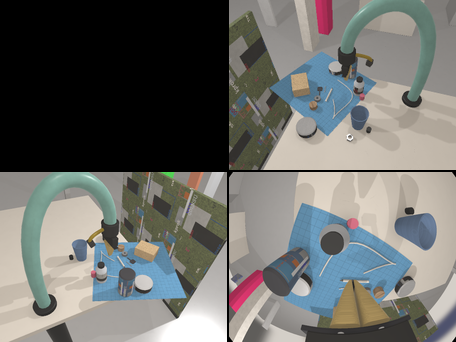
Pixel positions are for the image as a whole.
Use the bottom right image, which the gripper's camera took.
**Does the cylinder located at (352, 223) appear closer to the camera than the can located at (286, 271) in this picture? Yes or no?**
No.

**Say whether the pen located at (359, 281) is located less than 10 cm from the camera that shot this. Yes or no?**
No.

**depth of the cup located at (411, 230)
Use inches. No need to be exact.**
5

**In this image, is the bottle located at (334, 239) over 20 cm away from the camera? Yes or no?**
No.

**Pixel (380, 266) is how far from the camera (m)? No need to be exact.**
0.23

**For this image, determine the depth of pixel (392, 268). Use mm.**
239

